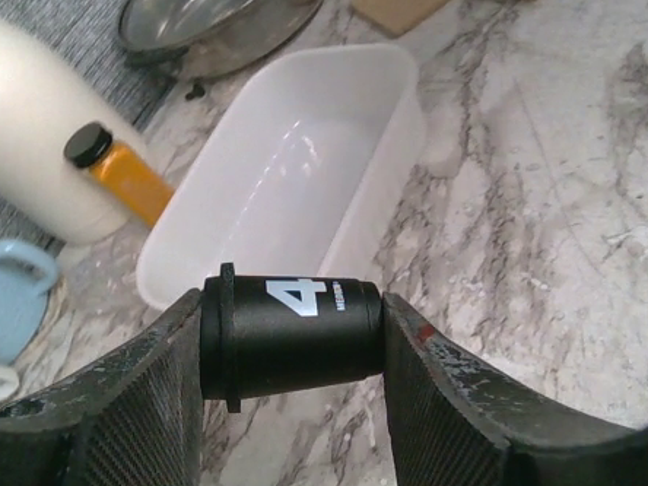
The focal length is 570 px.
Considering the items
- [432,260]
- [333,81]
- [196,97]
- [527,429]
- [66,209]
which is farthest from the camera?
[196,97]

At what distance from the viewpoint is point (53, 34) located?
2.053 feet

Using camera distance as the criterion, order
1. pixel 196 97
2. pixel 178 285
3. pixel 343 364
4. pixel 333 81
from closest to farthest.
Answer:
pixel 343 364 → pixel 178 285 → pixel 333 81 → pixel 196 97

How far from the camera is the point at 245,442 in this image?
366 millimetres

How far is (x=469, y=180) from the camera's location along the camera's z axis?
16.03 inches

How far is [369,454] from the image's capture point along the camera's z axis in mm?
328

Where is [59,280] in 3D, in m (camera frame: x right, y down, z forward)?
(-0.257, 0.037, 0.544)

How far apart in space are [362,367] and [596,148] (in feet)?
1.01

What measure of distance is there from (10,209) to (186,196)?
29.4 cm

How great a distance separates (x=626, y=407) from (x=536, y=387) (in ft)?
0.14

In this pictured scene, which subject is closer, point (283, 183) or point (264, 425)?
point (264, 425)

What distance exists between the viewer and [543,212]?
14.44 inches

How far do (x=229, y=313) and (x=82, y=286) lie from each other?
431mm

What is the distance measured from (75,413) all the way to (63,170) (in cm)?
47.1

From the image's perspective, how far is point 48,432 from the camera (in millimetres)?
60

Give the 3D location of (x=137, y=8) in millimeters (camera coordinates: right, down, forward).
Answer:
(-223, -281, 670)

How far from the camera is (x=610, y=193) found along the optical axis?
0.35 meters

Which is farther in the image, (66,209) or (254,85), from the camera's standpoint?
(66,209)

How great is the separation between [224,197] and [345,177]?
101 mm

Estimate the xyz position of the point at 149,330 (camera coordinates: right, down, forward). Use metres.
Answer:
(-0.034, 0.017, 0.111)

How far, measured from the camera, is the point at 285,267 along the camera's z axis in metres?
0.43

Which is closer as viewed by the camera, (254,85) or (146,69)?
(254,85)

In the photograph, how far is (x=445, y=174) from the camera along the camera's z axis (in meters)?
0.42
